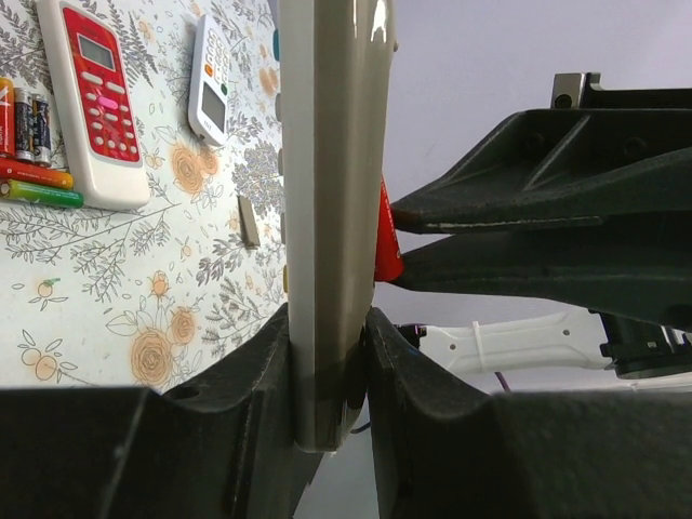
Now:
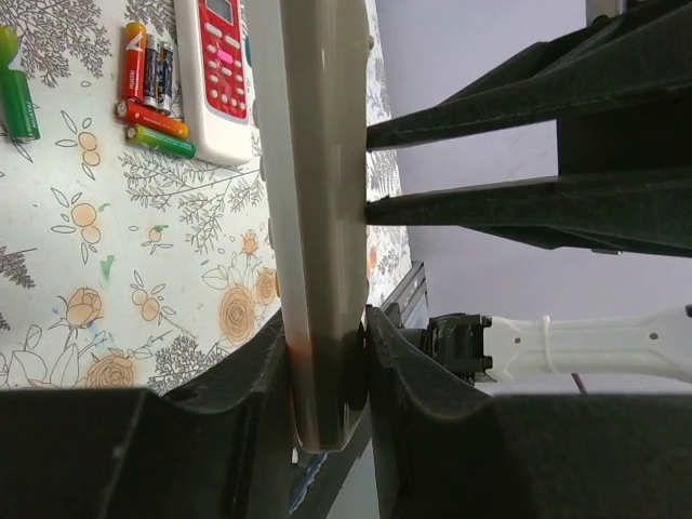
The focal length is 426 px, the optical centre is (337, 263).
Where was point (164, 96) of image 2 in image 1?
[41, 148]
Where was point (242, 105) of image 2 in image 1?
[133, 148]
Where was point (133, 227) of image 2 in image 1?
[17, 285]
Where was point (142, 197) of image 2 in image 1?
[25, 253]
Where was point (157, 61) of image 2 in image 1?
[29, 113]
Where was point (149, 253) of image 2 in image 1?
[40, 309]
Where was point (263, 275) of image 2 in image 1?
[178, 314]
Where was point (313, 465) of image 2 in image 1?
hidden
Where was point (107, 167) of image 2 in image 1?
out of view
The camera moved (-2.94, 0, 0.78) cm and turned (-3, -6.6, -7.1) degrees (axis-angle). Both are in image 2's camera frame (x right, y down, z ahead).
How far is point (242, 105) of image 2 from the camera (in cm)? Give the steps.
Match in image 1: (133, 148)
Lens distortion: small
With the camera's turn undone = (133, 148) rotated by (3, 6.6, 7.1) degrees = (204, 109)
Disparity in x = 204 - 242 = -38 px
Pixels from centre = 204 - 337 = -133 px
Depth = (focal length · move right - pixels from centre · move ahead) / disparity = (426 · (-2.94) - (-133) · 0.78) / (-38) = (-1252.44 - (-103.74)) / (-38) = -1148.7 / (-38) = 30.2 cm
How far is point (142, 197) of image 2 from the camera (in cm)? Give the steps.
Match in image 1: (25, 253)
Lens distortion: small
With the camera's turn undone = (25, 253) rotated by (3, 6.6, 7.1) degrees = (98, 199)
Disparity in x = 98 - 142 = -44 px
Pixels from centre = 98 - 337 = -239 px
Depth = (focal length · move right - pixels from centre · move ahead) / disparity = (426 · (-2.94) - (-239) · 0.78) / (-44) = (-1252.44 - (-186.42)) / (-44) = -1066.02 / (-44) = 24.2 cm
